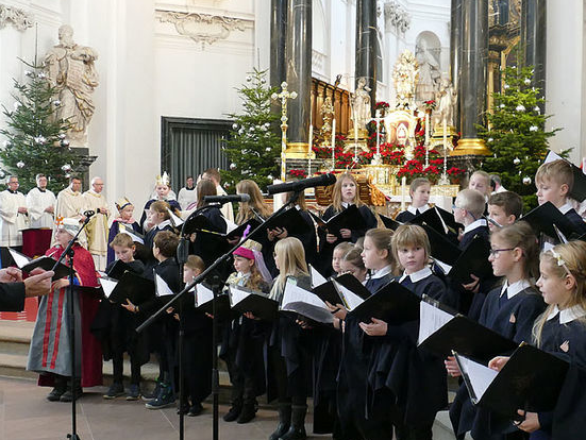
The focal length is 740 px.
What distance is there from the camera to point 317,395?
5.07 meters

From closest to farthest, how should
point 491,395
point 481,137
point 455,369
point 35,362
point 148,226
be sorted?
point 491,395
point 455,369
point 35,362
point 148,226
point 481,137

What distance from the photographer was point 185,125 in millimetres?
17100

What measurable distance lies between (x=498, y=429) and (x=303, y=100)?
1237 centimetres

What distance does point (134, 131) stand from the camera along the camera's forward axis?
1654 centimetres

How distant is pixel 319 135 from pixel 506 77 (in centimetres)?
444

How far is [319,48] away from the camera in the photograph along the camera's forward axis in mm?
19743

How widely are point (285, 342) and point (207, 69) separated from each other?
12.9 meters

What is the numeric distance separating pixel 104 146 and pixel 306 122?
4355 millimetres

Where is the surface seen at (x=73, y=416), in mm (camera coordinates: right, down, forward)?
(-1517, 1369, 5278)

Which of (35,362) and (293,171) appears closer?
(35,362)

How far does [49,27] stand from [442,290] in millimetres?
13313

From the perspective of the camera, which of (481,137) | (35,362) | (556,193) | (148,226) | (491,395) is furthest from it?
(481,137)

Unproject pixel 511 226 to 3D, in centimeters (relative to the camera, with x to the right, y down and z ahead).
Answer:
(103, 3, 342)

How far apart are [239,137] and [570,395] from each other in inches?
514

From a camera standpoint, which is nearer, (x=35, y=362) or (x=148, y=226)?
(x=35, y=362)

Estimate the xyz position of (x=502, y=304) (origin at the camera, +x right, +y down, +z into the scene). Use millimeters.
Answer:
(1007, 406, 3484)

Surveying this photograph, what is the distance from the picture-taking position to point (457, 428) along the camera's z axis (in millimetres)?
3551

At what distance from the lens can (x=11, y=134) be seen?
560 inches

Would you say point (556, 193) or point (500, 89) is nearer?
point (556, 193)

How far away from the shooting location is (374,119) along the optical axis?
14485 mm

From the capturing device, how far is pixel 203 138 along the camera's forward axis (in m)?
17.3

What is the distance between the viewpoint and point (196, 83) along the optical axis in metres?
17.3
